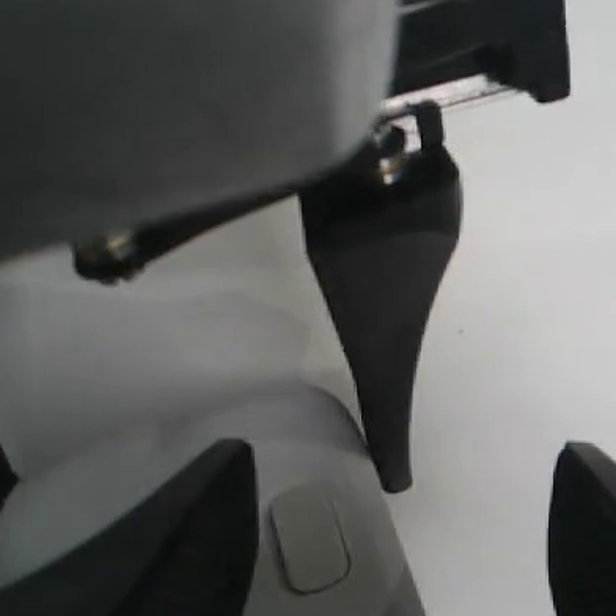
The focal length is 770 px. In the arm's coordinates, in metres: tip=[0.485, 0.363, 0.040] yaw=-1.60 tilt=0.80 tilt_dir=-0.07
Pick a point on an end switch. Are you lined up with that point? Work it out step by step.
End switch: at (310, 542)
Going straight down, the gripper lands at: (394, 562)
Gap right in the image ≈ -0.016 m
Gap up in the image ≈ 0.003 m
Image right, in the arm's axes = (cos(yaw), sin(yaw)) = (cos(-1.60), sin(-1.60)) = (-0.029, -1.000)
Image up, in the arm's axes = (-sin(yaw), cos(yaw)) = (1.000, -0.029)
Move = gap right × image right + gap up × image up = -0.016 × (-0.029, -1.000) + 0.003 × (1.000, -0.029) = (0.003, 0.016) m
Target = tip + move = (0.485, 0.363) + (0.003, 0.016) = (0.488, 0.379) m
Distance to move = √(0.003² + 0.016²) = 0.016 m
Lined up (within 0.02 m)? 0.016 < 0.02, so yes
